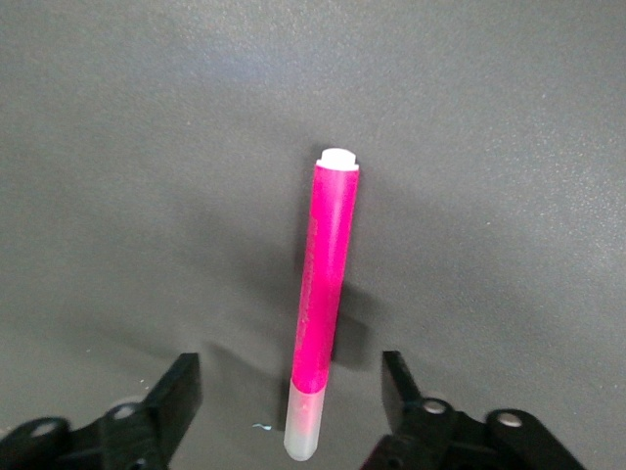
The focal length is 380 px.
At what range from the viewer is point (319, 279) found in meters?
0.136

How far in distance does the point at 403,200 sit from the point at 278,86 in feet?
0.198

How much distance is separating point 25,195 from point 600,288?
22.9cm

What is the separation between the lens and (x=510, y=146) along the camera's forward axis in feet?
0.435

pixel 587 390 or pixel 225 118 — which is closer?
pixel 225 118

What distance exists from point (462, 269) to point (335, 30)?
98mm

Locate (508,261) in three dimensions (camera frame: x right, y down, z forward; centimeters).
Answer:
(7.4, 0.9, 14.5)

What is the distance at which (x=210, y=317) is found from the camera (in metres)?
0.160

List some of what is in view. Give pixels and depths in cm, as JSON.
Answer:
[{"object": "pink marker", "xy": [328, 284], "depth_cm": 13.7}]

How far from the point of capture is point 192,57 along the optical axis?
13.1 centimetres

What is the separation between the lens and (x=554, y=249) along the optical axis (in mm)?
142

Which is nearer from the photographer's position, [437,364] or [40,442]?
[40,442]

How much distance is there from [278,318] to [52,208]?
0.331 feet

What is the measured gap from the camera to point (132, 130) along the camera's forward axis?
0.139 metres

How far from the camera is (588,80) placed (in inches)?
4.93

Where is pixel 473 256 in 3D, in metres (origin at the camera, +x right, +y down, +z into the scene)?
(0.061, 0.006, 0.145)

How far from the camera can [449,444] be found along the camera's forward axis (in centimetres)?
9.8

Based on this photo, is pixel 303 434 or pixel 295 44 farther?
pixel 303 434
